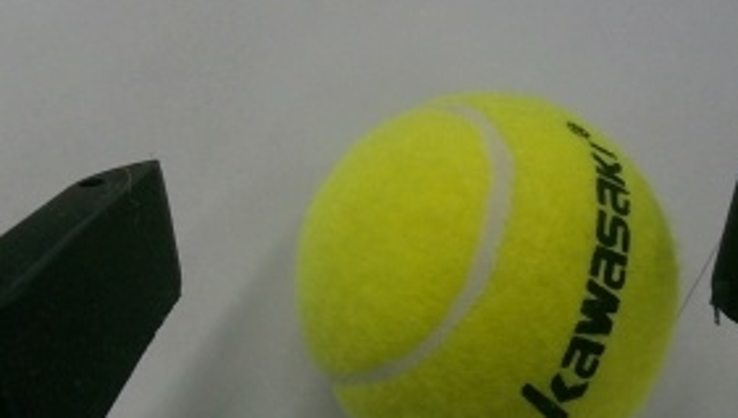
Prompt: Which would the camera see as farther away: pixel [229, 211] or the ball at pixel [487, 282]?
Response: The more distant is pixel [229, 211].

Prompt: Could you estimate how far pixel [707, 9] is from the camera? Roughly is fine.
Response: It's roughly 17 centimetres from the lens.

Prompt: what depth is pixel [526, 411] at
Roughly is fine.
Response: Close to 7 centimetres.

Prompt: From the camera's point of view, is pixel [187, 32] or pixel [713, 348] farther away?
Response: That would be pixel [187, 32].

